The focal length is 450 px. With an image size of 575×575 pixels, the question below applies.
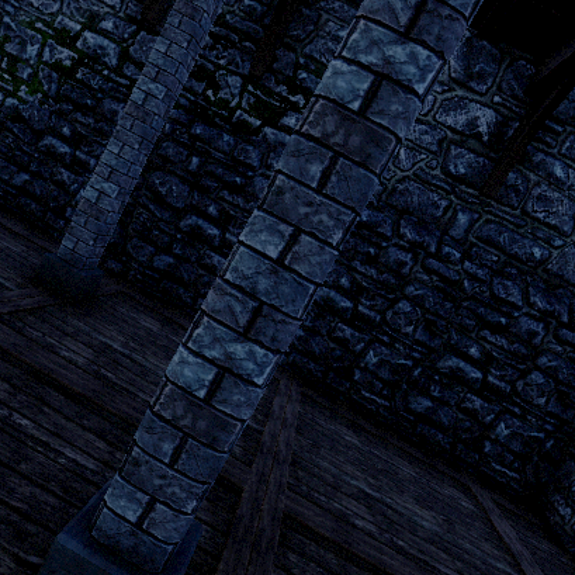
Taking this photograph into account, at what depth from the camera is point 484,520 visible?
5.47m

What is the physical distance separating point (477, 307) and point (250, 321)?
6024 millimetres

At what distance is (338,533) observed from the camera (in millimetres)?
3515

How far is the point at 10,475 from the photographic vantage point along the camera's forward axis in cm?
242

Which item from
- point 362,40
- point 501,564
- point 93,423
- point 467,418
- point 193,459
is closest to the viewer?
point 362,40

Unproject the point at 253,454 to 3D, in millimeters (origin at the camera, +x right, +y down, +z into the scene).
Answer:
(-315, 1518, 4056)

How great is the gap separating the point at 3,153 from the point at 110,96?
2168mm

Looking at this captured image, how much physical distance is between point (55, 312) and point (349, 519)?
356 centimetres

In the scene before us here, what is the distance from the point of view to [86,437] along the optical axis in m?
3.05

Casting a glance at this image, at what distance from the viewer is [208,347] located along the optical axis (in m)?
1.73

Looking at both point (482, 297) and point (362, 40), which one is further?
point (482, 297)

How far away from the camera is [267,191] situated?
5.61ft

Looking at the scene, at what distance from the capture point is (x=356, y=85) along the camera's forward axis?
163 centimetres

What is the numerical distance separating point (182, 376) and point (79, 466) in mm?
1558

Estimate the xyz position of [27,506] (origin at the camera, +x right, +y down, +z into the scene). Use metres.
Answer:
(-1.37, 1.15, 2.29)

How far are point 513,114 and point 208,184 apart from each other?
15.8 ft

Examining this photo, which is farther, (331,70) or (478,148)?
(478,148)

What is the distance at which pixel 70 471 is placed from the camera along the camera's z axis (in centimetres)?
268

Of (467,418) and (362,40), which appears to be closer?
(362,40)

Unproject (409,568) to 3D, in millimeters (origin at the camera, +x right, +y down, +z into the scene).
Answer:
(958, 2224, 3581)

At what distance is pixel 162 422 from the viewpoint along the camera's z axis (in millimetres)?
1767

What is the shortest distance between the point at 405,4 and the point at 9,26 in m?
8.76

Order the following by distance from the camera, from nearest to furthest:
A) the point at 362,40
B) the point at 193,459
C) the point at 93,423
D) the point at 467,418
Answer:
the point at 362,40 → the point at 193,459 → the point at 93,423 → the point at 467,418
